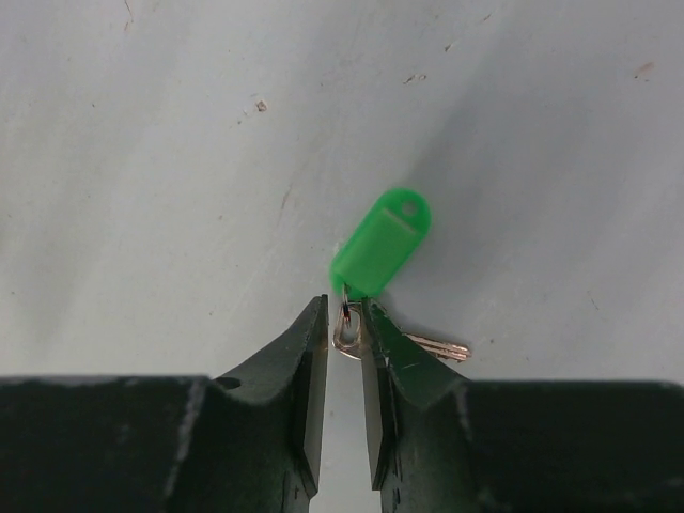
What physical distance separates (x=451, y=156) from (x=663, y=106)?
0.070 metres

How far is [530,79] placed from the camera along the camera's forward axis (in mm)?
143

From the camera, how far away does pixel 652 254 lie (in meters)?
0.144

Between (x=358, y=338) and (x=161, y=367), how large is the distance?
0.300 feet

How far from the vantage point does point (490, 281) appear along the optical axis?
15.5 cm

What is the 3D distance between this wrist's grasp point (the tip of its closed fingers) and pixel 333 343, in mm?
25

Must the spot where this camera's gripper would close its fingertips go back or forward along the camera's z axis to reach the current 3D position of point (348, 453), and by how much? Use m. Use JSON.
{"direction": "forward", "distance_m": 0.026}

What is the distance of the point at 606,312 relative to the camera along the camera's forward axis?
0.490 feet

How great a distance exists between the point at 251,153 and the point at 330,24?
0.183 feet

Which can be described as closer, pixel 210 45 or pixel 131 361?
pixel 210 45

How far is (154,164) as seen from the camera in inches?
6.76

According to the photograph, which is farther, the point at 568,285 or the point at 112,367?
the point at 112,367

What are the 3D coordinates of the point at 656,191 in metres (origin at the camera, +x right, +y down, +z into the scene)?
(0.106, -0.023, 0.141)

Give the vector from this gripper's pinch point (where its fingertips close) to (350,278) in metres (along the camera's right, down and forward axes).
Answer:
(0.002, -0.009, 0.012)

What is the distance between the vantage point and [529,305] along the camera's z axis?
15.4 centimetres

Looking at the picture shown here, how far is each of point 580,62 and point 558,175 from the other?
38 mm

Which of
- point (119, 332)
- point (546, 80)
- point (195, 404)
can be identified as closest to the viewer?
point (195, 404)

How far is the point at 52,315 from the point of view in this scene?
192 mm

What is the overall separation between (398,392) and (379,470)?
0.012 m

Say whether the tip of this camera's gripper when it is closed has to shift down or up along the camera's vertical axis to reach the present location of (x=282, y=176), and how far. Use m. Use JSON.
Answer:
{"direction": "up", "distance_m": 0.049}

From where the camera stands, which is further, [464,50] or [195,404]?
[464,50]

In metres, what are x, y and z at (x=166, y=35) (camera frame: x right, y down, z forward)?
(-0.071, -0.088, 0.163)

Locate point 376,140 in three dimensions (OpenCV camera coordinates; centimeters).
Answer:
(1.1, -4.4, 15.5)

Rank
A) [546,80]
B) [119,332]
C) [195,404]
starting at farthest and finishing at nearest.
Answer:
[119,332] > [546,80] > [195,404]

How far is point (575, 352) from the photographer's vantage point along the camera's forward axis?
0.153m

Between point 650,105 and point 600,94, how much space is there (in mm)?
16

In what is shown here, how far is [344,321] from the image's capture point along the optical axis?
6.54 inches
